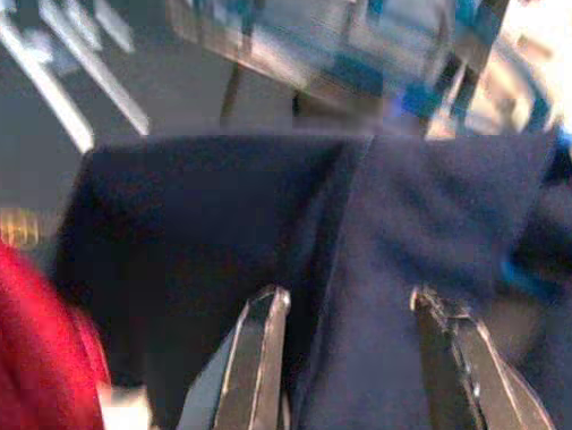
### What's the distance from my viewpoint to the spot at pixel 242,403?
It's roughly 67 mm from the lens.

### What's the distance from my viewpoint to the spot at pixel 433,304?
It's roughly 89 mm from the lens.

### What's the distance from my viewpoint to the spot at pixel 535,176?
It's roughly 114 mm from the lens.

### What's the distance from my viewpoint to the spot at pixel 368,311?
It's roughly 110 mm from the lens.

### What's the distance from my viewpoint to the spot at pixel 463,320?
It's roughly 81 mm from the lens.

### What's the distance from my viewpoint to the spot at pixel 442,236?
It's roughly 109 mm from the lens.

